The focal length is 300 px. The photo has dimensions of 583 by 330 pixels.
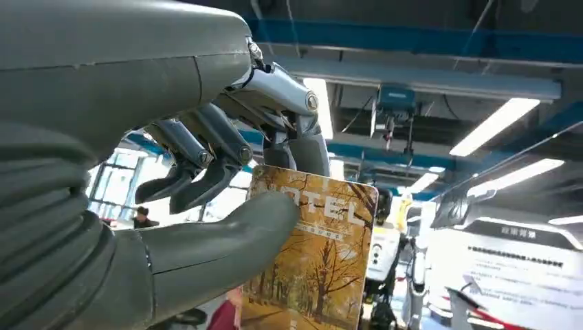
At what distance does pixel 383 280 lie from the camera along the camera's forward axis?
1864 millimetres

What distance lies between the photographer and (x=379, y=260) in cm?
188.4

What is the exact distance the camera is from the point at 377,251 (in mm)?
1900

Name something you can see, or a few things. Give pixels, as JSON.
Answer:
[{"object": "golden autumn-tree patterned card", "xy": [312, 254]}]

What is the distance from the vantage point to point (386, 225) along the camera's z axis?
80.10 inches

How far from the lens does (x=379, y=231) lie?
193.6 centimetres
